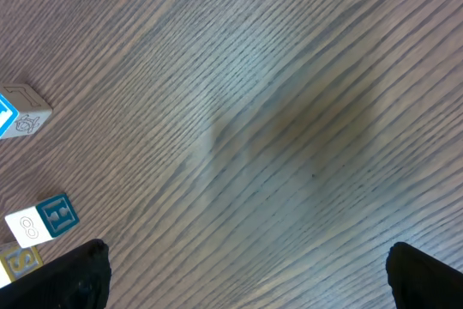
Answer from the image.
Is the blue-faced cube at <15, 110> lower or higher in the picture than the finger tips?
Higher
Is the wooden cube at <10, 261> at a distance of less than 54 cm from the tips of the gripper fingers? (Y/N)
Y
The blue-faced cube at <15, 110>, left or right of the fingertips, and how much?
Left: 17.7 cm
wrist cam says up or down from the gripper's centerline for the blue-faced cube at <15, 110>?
Up
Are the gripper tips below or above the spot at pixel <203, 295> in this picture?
Above
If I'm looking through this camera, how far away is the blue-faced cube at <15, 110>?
About 20.3 cm
